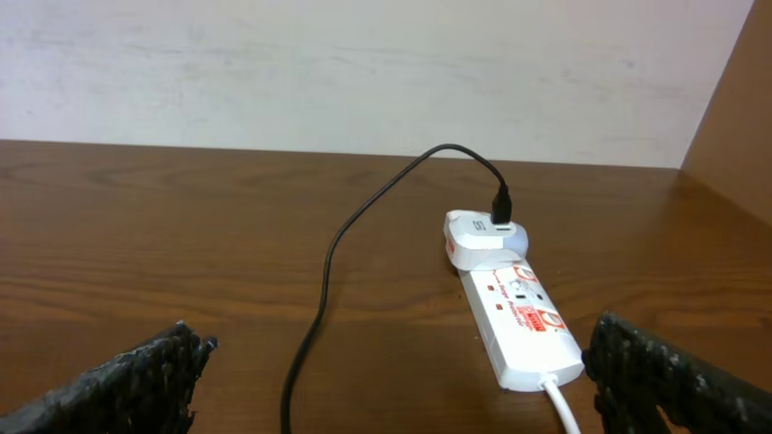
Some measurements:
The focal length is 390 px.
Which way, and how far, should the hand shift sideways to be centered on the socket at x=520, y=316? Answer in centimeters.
right by 10.8 cm
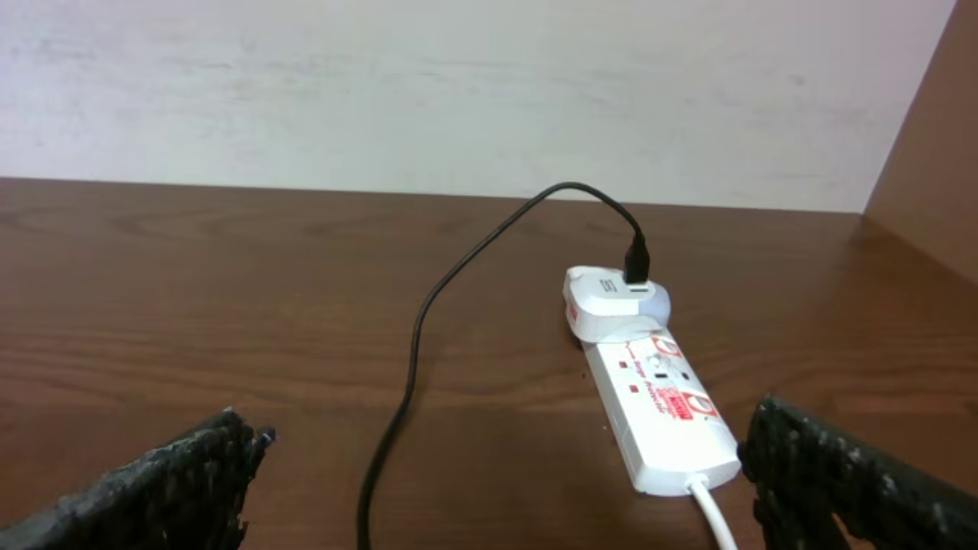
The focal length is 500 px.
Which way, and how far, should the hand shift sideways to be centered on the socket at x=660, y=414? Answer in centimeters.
right by 10.6 cm
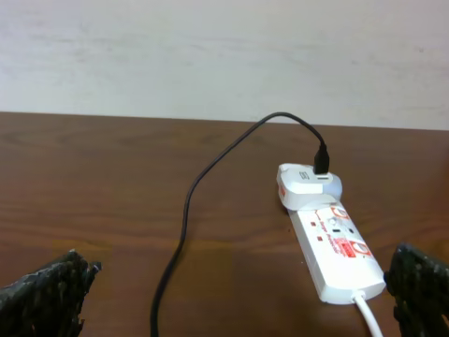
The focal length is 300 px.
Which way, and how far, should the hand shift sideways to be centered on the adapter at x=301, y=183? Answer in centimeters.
right by 8.2 cm
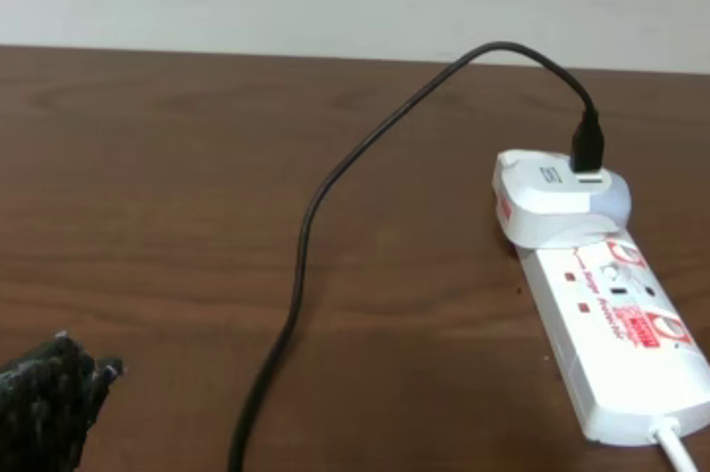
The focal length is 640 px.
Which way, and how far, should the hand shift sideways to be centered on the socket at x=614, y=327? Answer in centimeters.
right by 10.6 cm
